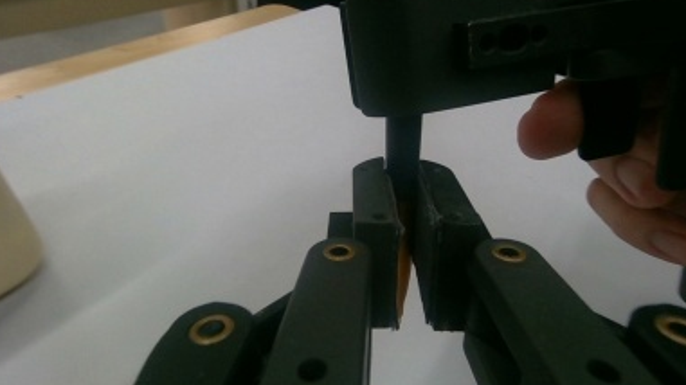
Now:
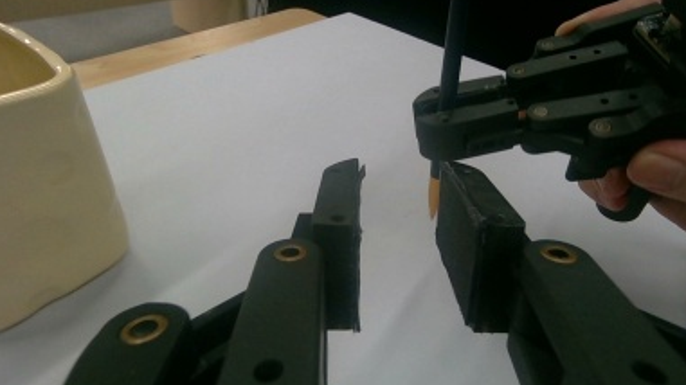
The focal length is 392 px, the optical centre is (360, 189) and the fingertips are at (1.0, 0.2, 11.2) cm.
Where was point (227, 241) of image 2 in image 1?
[169, 248]
